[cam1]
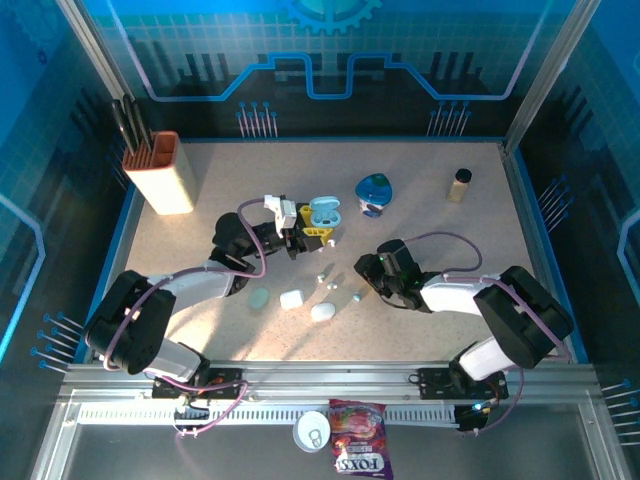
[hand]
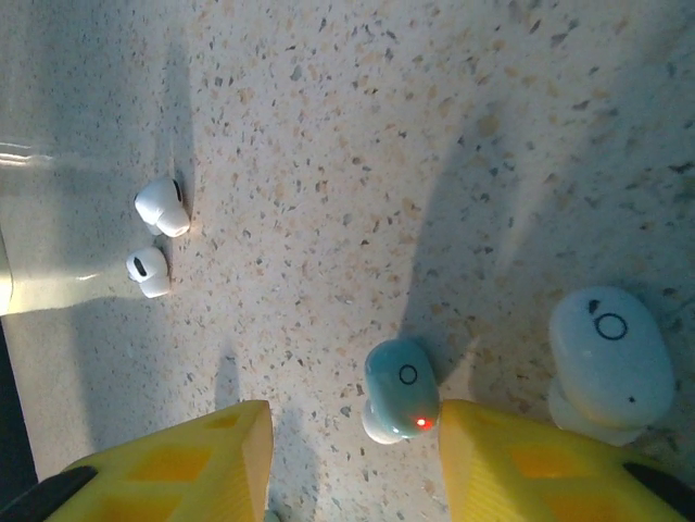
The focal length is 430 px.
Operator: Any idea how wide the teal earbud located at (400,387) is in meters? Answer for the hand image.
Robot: 0.016 m
